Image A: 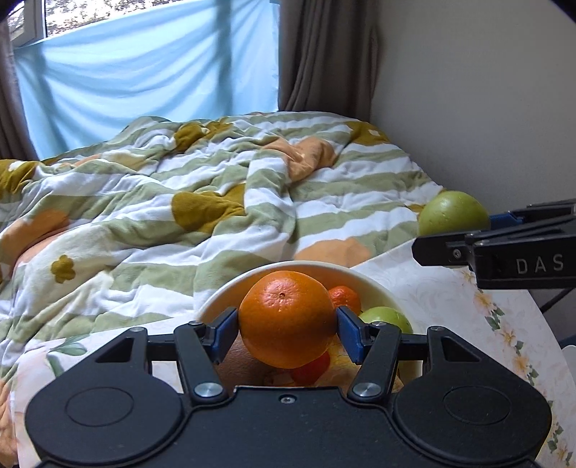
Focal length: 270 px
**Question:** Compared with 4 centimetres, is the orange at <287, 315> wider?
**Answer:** yes

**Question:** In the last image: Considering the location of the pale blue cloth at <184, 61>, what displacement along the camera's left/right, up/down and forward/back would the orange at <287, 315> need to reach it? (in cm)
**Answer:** left: 46.8 centimetres, then up: 89.4 centimetres, then forward: 79.9 centimetres

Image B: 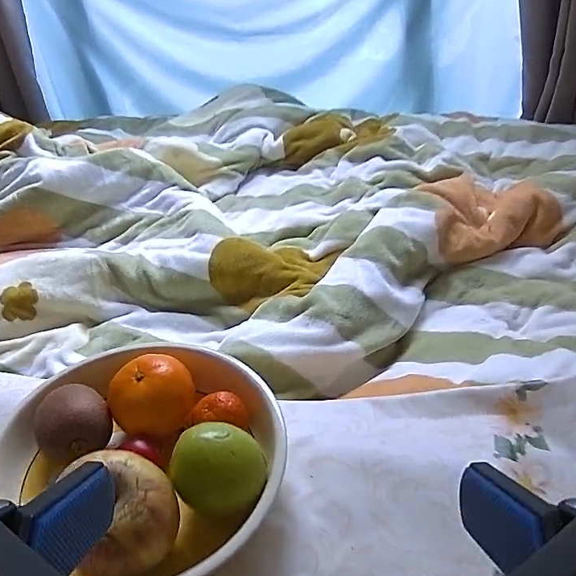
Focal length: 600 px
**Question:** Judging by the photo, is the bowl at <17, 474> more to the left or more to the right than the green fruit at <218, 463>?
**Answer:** left

